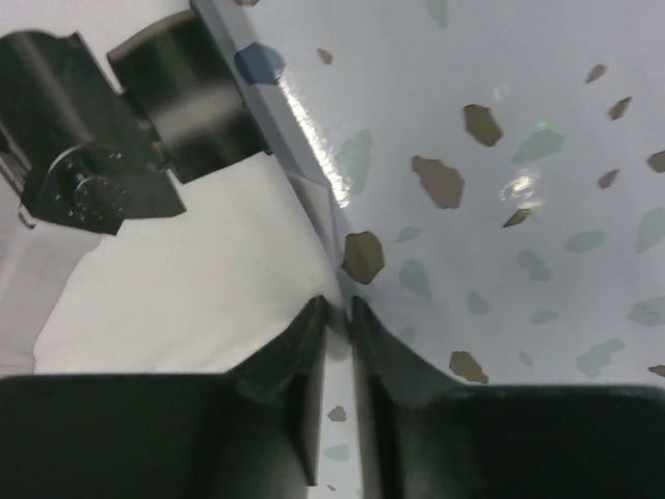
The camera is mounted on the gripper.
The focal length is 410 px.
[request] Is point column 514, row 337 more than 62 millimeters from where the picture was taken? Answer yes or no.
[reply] yes
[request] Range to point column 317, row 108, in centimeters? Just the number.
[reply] 12.5
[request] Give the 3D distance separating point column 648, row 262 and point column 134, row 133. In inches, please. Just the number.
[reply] 6.6
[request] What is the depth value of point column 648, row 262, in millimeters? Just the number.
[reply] 126
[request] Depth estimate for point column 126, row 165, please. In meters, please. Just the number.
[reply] 0.133
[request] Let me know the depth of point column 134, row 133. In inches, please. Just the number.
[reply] 5.1
